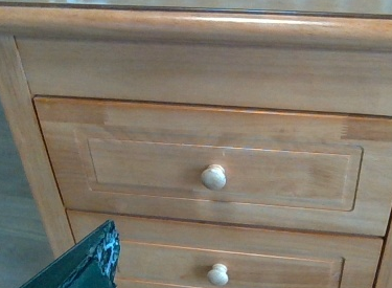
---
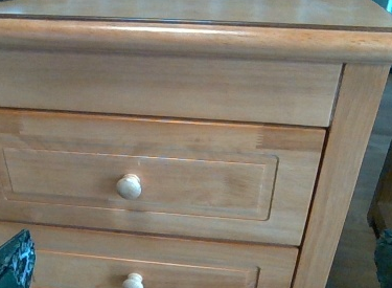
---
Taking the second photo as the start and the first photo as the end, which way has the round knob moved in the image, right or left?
Right.
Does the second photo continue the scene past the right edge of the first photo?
Yes.
